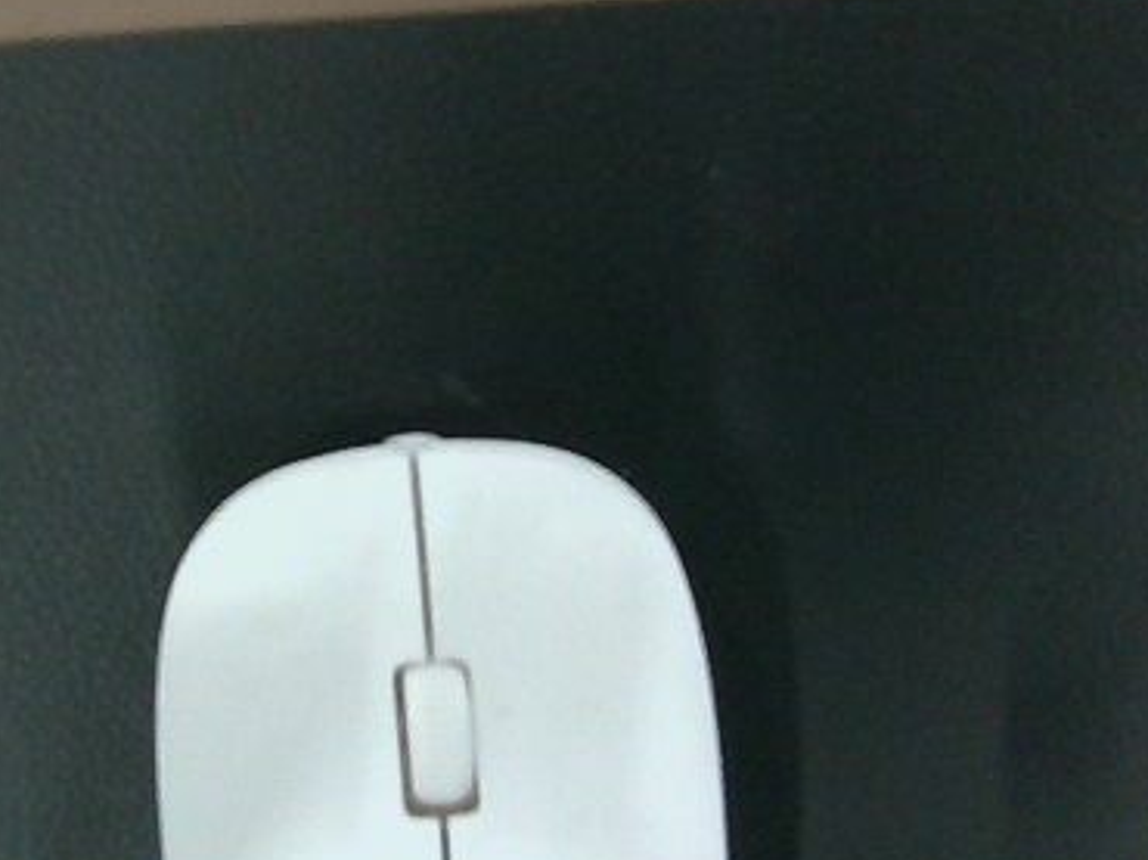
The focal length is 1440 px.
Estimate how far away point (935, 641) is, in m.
0.162
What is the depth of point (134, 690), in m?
0.163
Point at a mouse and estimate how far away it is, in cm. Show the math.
Location: (439, 734)
Edges: (159, 818), (721, 818)
Size in pixels = 721 - 159 = 562 px
Actual size ≈ 5.5 cm
Depth = focal length × actual size / size in pixels = 1440 × 5.5 / 562 = 14.1 cm
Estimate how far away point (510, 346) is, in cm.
15.2
